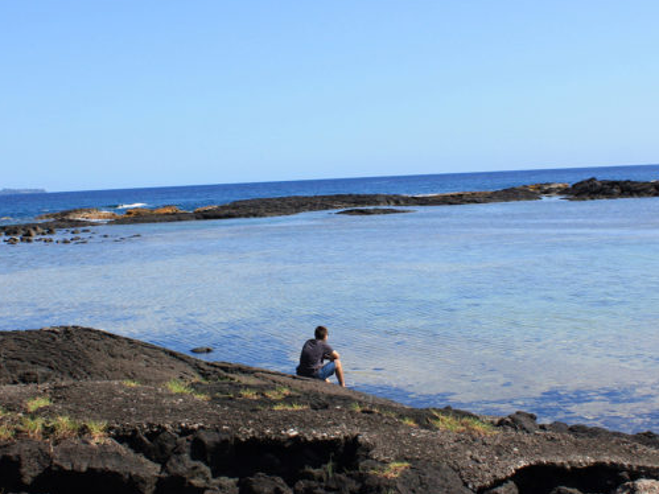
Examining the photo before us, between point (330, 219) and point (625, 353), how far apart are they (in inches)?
1618

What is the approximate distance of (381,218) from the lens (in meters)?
52.9

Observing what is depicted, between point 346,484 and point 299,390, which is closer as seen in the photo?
point 346,484

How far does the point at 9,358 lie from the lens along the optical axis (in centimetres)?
1168

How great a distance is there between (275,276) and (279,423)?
17.4 metres

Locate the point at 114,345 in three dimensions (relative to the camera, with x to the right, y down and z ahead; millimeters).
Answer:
(-3073, 1408, 12526)

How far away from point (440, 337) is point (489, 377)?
2.83 meters

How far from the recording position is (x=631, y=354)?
1230 cm

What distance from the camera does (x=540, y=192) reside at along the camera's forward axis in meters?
77.7

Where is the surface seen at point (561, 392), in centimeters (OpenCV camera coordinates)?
(276, 173, 1044)

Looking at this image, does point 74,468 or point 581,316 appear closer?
point 74,468

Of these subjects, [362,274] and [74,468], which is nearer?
[74,468]

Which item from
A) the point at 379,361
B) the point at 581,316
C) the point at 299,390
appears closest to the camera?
the point at 299,390

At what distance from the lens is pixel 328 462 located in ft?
19.5

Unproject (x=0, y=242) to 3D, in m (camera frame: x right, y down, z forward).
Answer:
(-16.15, -0.21, 43.08)

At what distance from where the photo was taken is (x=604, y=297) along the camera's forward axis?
57.3 feet

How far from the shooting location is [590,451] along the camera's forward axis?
6149mm

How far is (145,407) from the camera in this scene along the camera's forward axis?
672cm

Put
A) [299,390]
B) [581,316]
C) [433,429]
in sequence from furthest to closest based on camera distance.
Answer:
[581,316] > [299,390] > [433,429]

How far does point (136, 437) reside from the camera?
6132mm

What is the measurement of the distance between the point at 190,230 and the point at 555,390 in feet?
128

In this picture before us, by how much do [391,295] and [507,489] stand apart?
1367 centimetres

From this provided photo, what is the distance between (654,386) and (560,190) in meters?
70.7
